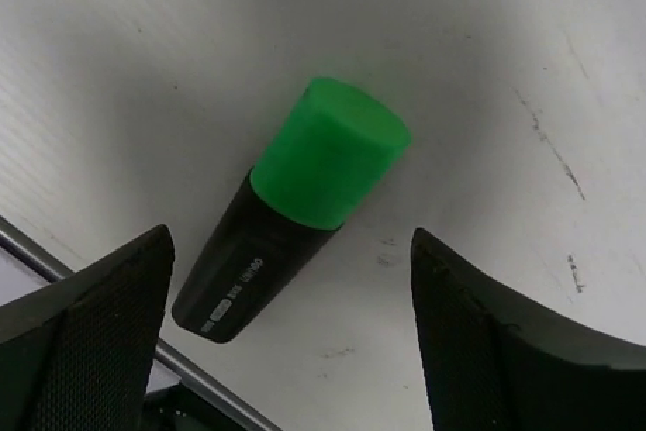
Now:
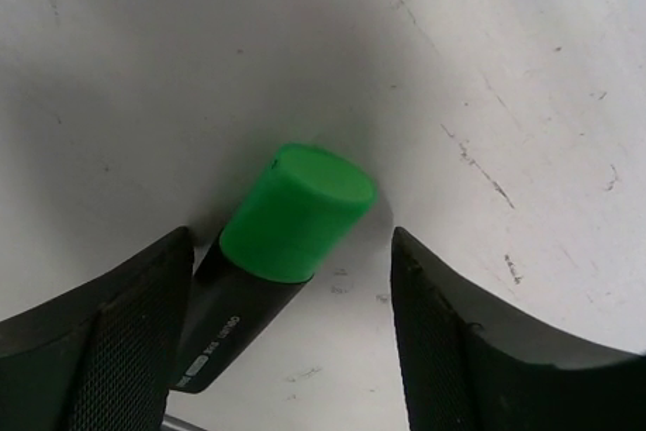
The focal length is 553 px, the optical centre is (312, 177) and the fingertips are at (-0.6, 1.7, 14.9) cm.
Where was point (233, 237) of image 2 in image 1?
[263, 171]
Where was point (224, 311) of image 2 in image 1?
[247, 254]
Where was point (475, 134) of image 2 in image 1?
[550, 105]
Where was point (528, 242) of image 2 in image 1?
[597, 245]
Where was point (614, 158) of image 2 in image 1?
out of view
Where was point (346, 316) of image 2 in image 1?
[391, 294]
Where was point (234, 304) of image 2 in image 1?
[257, 246]
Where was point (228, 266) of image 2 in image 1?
[255, 203]
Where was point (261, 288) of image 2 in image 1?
[286, 230]
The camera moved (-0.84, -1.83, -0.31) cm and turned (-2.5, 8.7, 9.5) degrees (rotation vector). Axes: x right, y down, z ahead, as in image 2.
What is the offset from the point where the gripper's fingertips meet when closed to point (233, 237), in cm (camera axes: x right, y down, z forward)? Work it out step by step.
Same point in image 1: (263, 171)
Lens distortion: small
Without the rotation = (263, 171) rotated by (2.5, -8.7, -9.5) degrees = (174, 162)
Parallax in y = 162 - 237 = -75 px
Pixels from centre = 162 - 177 = -15 px
Depth = (focal length * move down - pixels from centre * move ahead) / parallax = (553 * (-1.83) - (-15) * (-0.31)) / (-75) = (-1011.99 - 4.65) / (-75) = -1016.64 / (-75) = 13.6 cm
Right of the camera = (x - centre x) * depth / focal length = (233 - 312) * 13.6 / 553 = -1.9 cm
Down from the camera = (y - centre y) * depth / focal length = (237 - 177) * 13.6 / 553 = 1.5 cm
Offset = (right, down, depth) - fingertips = (-1.9, 1.5, 13.6) - (-0.6, 1.7, 14.9) = (-1.3, -0.2, -1.3) cm
Between the fingers? maybe
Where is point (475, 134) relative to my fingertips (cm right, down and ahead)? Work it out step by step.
Same point in image 1: (550, 105)
Lens distortion: small
Without the rotation = (550, 105) rotated by (2.5, -8.7, -9.5) degrees = (442, 54)
Parallax in y = 54 - 134 = -80 px
Pixels from centre = 54 - 177 = -123 px
Depth = (focal length * move down - pixels from centre * move ahead) / parallax = (553 * (-1.83) - (-123) * (-0.31)) / (-80) = (-1011.99 - 38.13) / (-80) = -1050.12 / (-80) = 13.1 cm
Right of the camera = (x - centre x) * depth / focal length = (475 - 312) * 13.1 / 553 = 3.9 cm
Down from the camera = (y - centre y) * depth / focal length = (134 - 177) * 13.1 / 553 = -1.0 cm
Offset = (right, down, depth) - fingertips = (3.9, -1.0, 13.1) - (-0.6, 1.7, 14.9) = (4.5, -2.7, -1.8) cm
Between the fingers? no
